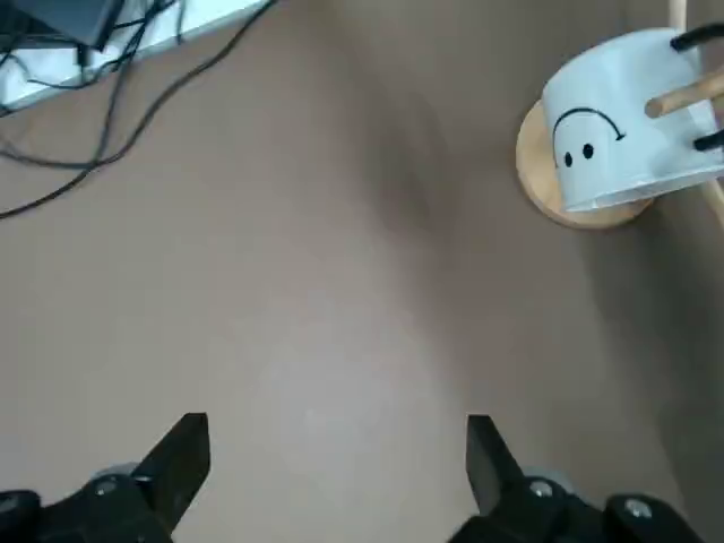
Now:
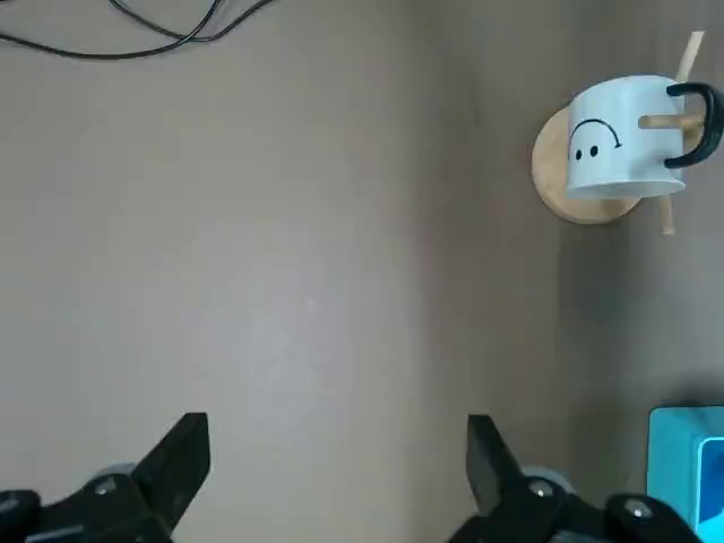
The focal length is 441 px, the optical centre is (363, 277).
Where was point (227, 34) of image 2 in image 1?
[135, 144]
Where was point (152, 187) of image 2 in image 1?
[101, 335]
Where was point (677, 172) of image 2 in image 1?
[716, 154]
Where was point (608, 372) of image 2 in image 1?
[699, 396]
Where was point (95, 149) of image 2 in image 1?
[31, 313]
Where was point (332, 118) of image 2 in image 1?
[272, 199]
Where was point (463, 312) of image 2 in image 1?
[494, 375]
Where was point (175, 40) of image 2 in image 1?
[82, 169]
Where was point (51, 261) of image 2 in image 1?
[17, 449]
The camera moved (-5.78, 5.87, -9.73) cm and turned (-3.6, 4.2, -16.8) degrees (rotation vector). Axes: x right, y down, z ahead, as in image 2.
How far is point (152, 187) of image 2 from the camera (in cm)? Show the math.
In image 1: (101, 335)
Lens distortion: small
Without the rotation = (101, 335) rotated by (3.6, -4.2, 16.8) degrees = (54, 223)
Disparity in x = 54 - 152 = -98 px
Pixels from centre = 54 - 363 = -309 px
Depth = (focal length * move right - pixels from centre * move ahead) / disparity = (441 * (-5.78) - (-309) * (-9.73)) / (-98) = (-2548.98 - 3006.57) / (-98) = -5555.55 / (-98) = 56.7 cm
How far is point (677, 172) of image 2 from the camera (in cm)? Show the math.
In image 1: (716, 154)
Lens distortion: small
Without the rotation = (716, 154) rotated by (3.6, -4.2, 16.8) degrees = (693, 231)
Disparity in y = 231 - 172 = 59 px
Pixels from centre = 231 - 277 = -46 px
Depth = (focal length * move down - pixels from centre * move ahead) / disparity = (441 * 5.87 - (-46) * (-9.73)) / 59 = (2588.67 - 447.58) / 59 = 2141.09 / 59 = 36.3 cm
